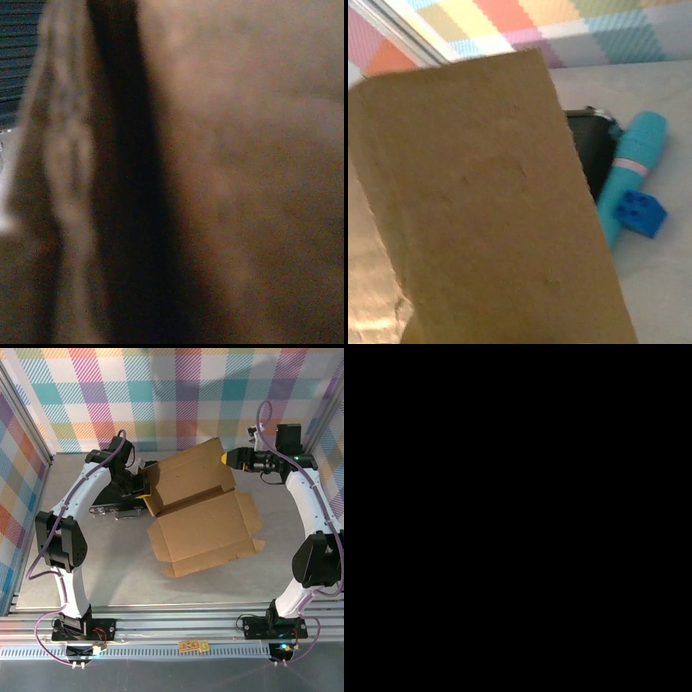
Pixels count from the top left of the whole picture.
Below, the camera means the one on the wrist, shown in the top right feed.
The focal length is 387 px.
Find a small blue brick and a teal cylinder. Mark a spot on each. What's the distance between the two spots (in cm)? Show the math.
Small blue brick: at (639, 212), depth ≈ 37.7 cm
Teal cylinder: at (637, 158), depth ≈ 40.8 cm
Difference across the image ≈ 5.9 cm
Depth difference = 40.8 - 37.7 = 3.1 cm
Straight-line distance = sqrt(difference across the image^2 + depth difference^2) = sqrt(5.9^2 + 3.1^2) = 6.7 cm
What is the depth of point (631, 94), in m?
0.497
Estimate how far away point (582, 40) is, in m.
0.544
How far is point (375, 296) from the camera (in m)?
0.094
